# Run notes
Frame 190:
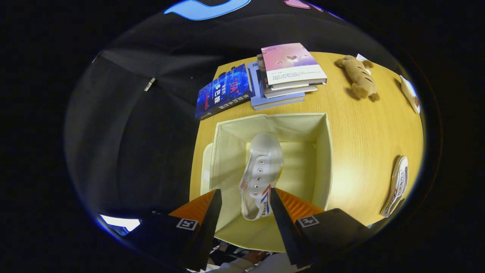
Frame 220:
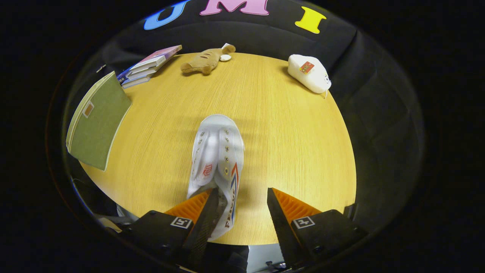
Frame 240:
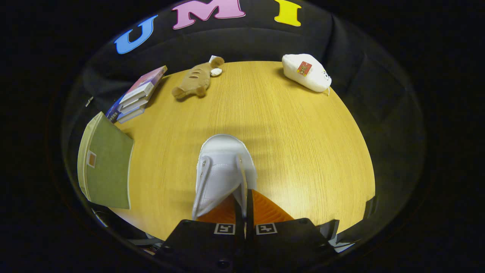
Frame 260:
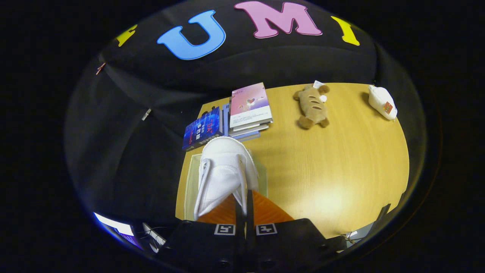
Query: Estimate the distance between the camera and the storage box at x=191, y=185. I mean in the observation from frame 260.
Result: 0.317 m
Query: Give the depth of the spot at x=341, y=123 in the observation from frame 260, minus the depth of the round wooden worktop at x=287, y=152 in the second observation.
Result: 0.118 m
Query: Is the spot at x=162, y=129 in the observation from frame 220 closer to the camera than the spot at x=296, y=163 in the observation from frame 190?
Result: Yes
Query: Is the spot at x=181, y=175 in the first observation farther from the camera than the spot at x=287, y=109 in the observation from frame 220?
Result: Yes
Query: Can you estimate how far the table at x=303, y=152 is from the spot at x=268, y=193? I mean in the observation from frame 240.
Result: 0.130 m
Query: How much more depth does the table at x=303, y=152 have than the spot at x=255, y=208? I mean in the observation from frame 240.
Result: 0.163 m
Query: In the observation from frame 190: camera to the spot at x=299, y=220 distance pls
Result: 0.066 m
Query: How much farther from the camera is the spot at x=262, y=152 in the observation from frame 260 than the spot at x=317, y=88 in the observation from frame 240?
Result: 0.139 m
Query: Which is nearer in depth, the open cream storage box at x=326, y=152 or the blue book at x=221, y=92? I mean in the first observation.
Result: The open cream storage box
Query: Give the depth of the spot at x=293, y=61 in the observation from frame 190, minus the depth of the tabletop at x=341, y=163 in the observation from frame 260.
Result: -0.051 m
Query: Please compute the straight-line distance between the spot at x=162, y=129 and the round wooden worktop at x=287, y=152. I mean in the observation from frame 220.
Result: 0.304 m
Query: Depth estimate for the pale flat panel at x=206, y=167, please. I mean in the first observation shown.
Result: 0.458 m
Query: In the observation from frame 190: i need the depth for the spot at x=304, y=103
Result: 0.333 m
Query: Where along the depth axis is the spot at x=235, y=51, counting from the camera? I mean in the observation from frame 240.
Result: 0.477 m
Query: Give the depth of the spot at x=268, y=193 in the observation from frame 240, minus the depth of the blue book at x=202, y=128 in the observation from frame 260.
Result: -0.357 m
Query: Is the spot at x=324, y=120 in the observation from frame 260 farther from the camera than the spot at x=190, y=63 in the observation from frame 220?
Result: Yes
